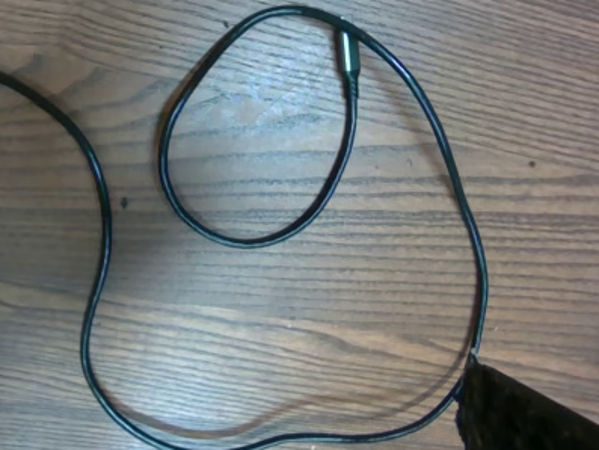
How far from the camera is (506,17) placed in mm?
286

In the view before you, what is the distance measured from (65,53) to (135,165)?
65 millimetres

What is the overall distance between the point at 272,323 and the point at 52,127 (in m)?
0.165

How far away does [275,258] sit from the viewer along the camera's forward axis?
0.284 m

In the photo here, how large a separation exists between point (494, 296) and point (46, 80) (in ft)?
0.956

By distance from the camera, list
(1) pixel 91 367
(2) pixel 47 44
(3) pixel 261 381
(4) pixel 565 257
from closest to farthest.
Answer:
(2) pixel 47 44
(1) pixel 91 367
(3) pixel 261 381
(4) pixel 565 257

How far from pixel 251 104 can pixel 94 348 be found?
0.533 ft

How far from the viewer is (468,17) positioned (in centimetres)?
28.0

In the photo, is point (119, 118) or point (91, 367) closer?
point (119, 118)

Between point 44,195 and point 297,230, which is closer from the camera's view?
point 44,195

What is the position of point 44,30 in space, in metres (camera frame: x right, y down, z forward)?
(-0.125, -0.096, 0.223)

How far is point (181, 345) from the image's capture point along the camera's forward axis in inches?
11.08

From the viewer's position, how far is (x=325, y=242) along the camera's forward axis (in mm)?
289

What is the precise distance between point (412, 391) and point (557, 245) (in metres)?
0.129

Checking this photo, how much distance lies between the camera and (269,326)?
29.3 centimetres

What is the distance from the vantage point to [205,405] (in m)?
0.295

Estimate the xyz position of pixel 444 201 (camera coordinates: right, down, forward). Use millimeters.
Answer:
(84, -14, 303)

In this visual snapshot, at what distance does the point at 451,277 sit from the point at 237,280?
133 mm

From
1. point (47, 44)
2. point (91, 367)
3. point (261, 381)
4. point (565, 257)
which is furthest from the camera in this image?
point (565, 257)

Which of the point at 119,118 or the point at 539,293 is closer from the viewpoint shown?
the point at 119,118

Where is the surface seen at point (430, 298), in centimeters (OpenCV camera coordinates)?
(7.9, 4.5, 31.7)

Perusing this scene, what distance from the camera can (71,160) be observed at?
0.791 ft

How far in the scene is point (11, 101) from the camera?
0.743 feet
